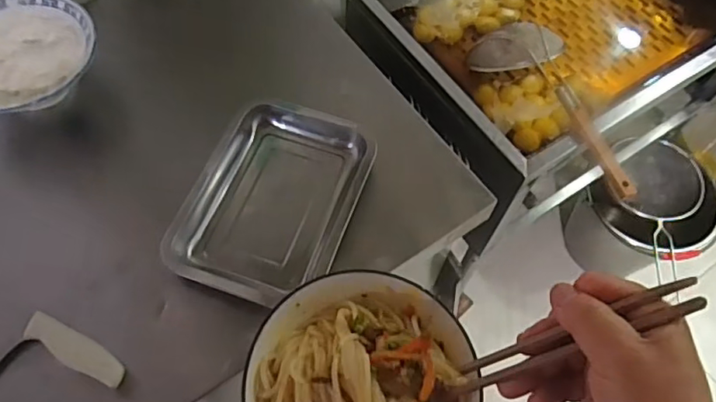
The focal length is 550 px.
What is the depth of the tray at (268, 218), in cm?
66.7
